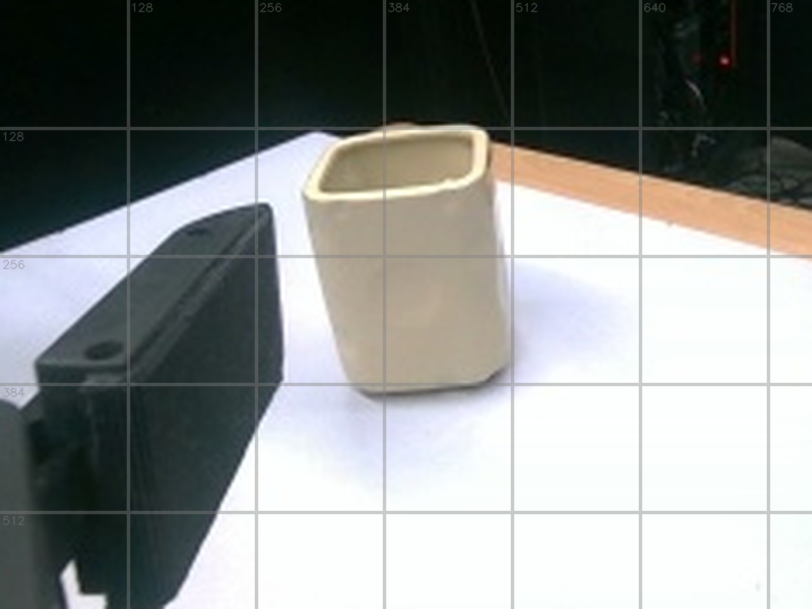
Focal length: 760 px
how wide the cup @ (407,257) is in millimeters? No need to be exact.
Around 81mm
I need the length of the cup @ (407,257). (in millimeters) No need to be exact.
Around 129mm
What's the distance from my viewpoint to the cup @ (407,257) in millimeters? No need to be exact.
Around 325mm
